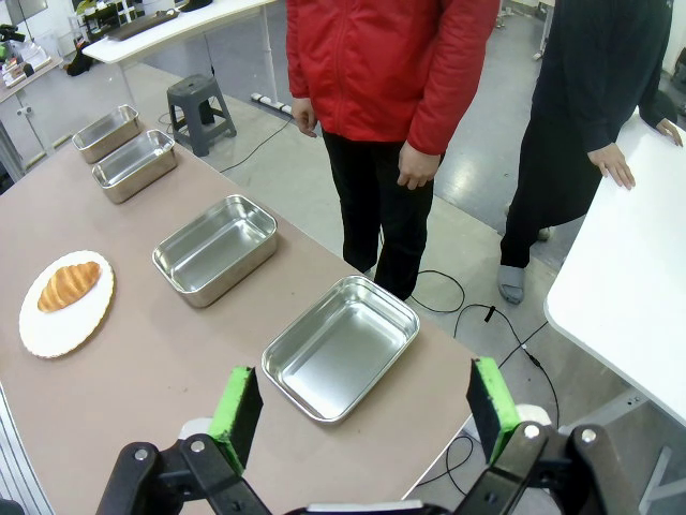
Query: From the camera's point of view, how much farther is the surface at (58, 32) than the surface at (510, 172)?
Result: approx. 1.18 m
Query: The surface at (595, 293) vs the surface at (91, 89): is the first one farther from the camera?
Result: no
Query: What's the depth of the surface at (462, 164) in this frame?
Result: approx. 2.13 m
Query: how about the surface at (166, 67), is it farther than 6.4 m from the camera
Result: no
